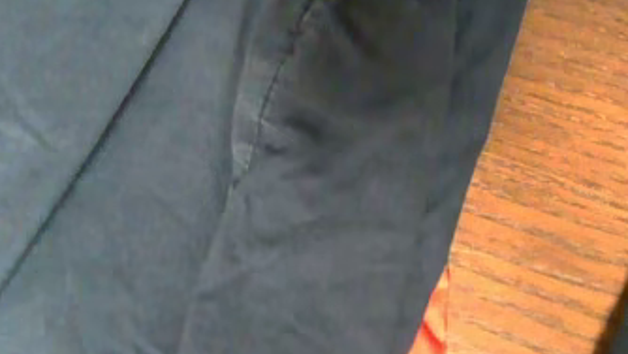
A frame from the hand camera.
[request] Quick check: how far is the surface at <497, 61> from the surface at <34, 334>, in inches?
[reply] 7.7 inches
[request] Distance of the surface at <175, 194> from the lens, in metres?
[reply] 0.214 metres
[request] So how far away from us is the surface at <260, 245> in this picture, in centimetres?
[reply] 21.2 centimetres
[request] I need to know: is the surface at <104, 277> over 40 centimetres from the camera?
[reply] nope
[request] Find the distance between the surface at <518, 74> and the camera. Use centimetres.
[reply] 23.6 centimetres
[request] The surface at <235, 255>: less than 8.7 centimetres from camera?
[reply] nope
